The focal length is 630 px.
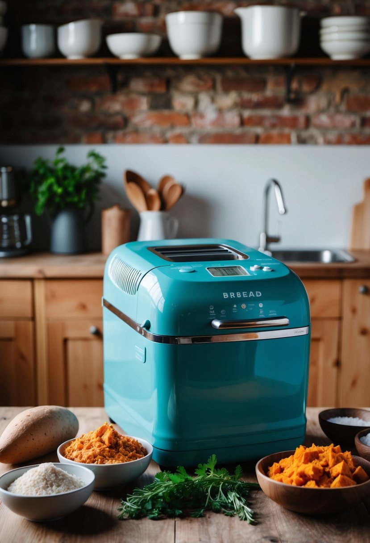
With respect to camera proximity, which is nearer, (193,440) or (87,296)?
(193,440)

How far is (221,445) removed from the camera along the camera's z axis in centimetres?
113

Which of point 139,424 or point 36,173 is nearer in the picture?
point 139,424

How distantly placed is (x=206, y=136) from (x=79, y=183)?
680 mm

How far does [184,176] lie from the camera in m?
3.12

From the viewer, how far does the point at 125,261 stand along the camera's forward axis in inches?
51.4

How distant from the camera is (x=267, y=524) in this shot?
3.10ft

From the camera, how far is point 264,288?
1136 millimetres

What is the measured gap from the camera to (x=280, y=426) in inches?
46.4

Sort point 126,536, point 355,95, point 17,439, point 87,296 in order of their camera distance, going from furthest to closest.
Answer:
point 355,95
point 87,296
point 17,439
point 126,536

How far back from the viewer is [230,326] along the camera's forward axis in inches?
42.8

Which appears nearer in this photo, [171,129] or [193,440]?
[193,440]

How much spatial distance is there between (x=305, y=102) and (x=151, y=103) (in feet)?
2.49

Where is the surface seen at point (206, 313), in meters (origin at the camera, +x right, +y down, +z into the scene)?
(0.04, 0.07, 1.08)

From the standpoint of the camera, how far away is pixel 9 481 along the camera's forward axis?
0.96 m

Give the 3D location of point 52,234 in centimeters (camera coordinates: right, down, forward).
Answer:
(-62, -17, 293)

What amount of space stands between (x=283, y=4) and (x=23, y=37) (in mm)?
1233

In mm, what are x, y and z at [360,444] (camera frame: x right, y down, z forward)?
(300, 294, 1069)

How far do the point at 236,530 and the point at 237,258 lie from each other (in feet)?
1.96

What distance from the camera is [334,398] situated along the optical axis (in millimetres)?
2701

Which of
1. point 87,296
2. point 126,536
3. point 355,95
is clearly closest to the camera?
point 126,536

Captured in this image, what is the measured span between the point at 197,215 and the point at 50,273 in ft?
2.86

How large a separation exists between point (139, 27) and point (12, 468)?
2426 millimetres
